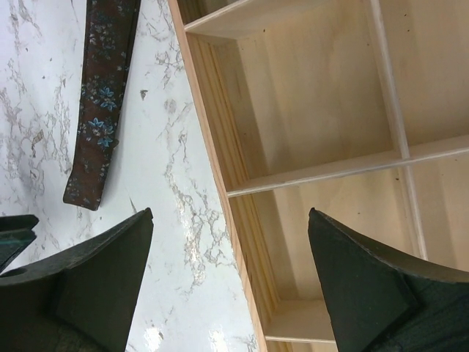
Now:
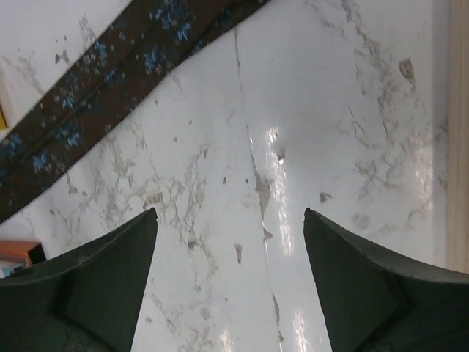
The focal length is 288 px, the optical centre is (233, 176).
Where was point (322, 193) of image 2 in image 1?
[141, 91]
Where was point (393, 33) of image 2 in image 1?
out of view
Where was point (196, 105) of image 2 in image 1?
[51, 43]
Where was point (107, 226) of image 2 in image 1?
[10, 176]
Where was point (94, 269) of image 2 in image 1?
on the gripper
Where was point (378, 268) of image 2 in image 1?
on the gripper
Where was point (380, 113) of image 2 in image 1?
[161, 11]
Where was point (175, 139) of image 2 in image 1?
[43, 77]
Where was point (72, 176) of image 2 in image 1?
out of view
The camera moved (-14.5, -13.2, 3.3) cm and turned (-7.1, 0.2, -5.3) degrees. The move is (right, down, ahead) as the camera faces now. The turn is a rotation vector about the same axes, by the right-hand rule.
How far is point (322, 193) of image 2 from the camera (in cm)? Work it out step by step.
Match in image 1: (141, 91)
Lens distortion: small
With the camera's turn undone = (141, 91) rotated by (7.1, -0.2, 5.3) degrees = (146, 42)
Shift in x = 146 - 322 = -176 px
Pixels from centre = 146 - 233 = -87 px
Depth = (focal length × move right - pixels from centre × move ahead) / shift = (288 × (-14.5) - (-87) × 3.3) / (-176) = (-4176 - (-287.1)) / (-176) = -3888.9 / (-176) = 22.1 cm
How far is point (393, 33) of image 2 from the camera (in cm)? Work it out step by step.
Match in image 1: out of view, so can't triangulate
Depth by eye ≈ 17.4 cm
